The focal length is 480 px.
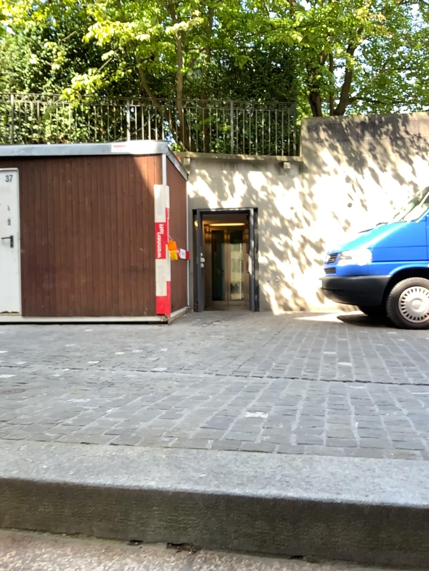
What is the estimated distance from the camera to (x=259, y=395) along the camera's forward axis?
8.00ft

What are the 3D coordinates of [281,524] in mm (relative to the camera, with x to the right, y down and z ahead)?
(170, 618, 1229)

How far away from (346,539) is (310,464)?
0.80ft

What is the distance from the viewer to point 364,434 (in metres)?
1.69

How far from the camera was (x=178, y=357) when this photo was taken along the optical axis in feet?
12.4

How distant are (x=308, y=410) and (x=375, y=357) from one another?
184 cm

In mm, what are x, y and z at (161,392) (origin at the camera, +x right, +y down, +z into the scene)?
(-283, 566, 2490)

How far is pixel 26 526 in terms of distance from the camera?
139cm

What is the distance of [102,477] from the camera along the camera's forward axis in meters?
1.37

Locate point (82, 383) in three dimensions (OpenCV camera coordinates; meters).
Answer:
(-0.77, 0.58, 2.76)

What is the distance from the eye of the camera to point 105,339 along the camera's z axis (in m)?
4.88

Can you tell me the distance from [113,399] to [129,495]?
1059mm

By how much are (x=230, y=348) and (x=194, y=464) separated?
282 centimetres

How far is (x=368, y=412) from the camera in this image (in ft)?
6.64

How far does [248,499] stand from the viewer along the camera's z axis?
124 cm

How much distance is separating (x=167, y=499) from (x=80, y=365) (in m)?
2.28

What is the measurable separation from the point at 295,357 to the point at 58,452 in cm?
254

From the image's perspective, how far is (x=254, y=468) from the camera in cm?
138
